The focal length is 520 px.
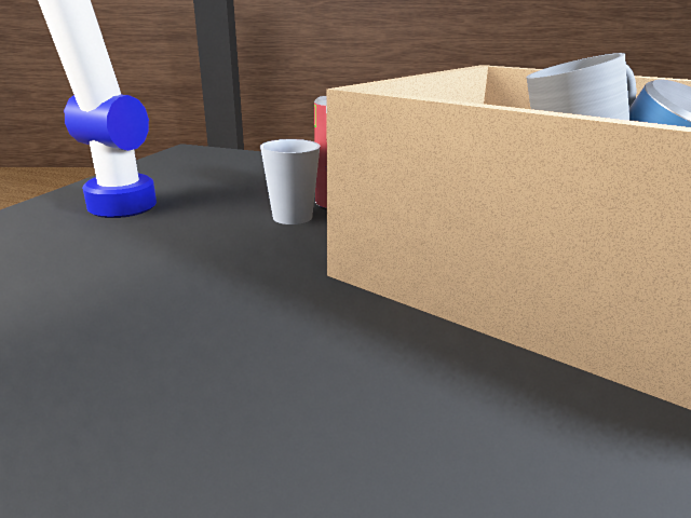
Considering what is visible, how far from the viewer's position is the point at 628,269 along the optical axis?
328 millimetres

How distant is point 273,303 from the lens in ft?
1.470

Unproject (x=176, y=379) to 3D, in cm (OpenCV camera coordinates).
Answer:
(-11.5, 8.2, 35.5)

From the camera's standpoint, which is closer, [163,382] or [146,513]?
[146,513]

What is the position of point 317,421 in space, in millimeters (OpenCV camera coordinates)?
(-17, 99, 320)

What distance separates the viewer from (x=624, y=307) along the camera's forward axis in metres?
0.338

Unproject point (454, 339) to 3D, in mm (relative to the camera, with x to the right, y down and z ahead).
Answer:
(83, 62, 402)

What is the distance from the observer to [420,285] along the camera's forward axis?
43.3cm

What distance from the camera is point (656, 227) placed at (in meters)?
0.310

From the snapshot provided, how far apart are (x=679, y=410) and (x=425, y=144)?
24.3cm

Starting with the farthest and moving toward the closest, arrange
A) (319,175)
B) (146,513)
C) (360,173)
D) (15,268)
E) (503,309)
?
1. (319,175)
2. (15,268)
3. (360,173)
4. (503,309)
5. (146,513)

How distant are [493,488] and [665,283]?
0.163m

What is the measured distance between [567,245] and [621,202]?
1.72 inches

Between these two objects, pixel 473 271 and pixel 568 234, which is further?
pixel 473 271

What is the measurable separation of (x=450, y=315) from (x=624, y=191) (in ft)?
0.532

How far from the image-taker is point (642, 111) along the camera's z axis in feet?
1.453

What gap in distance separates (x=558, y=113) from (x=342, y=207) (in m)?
0.192

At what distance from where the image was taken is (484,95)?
636 millimetres

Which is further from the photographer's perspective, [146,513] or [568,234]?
[568,234]

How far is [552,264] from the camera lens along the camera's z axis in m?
0.358

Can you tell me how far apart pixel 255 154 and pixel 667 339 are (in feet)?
2.368

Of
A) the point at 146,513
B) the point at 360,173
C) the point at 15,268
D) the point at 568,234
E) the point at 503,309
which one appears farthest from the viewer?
the point at 15,268

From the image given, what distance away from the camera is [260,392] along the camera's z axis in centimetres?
34.4
